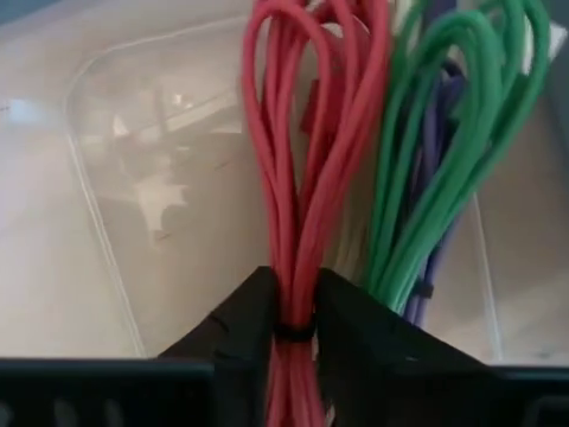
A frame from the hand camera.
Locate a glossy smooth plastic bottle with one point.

Not in frame.

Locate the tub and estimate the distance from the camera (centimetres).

x=146, y=203, 11 cm

